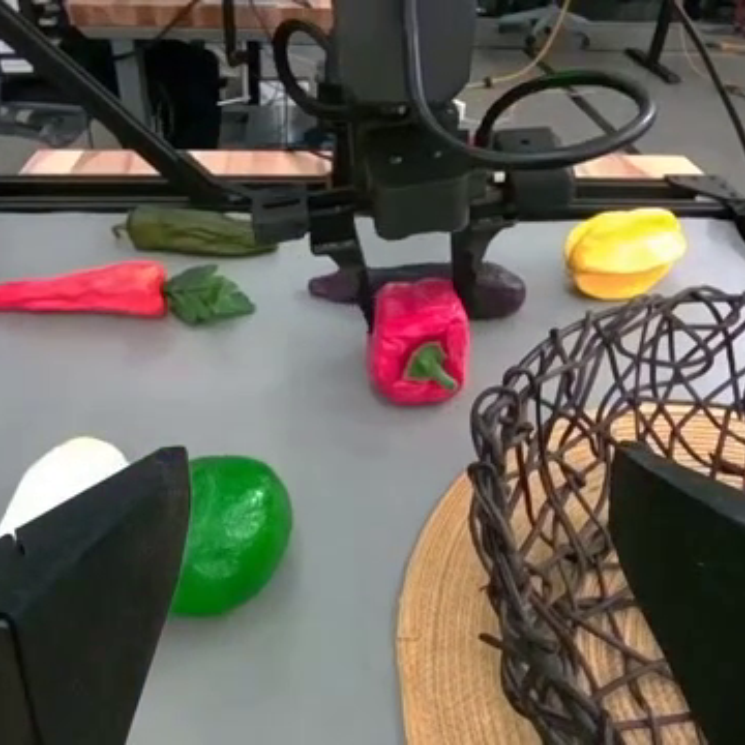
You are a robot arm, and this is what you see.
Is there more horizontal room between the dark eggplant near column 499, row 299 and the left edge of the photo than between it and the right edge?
Yes.
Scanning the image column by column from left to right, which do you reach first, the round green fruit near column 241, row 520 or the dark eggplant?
The round green fruit.
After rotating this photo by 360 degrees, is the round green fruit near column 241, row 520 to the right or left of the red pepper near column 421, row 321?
Left.
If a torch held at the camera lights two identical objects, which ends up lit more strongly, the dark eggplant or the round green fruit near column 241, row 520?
The round green fruit.
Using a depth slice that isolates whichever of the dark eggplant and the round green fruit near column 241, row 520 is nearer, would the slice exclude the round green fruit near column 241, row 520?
No.
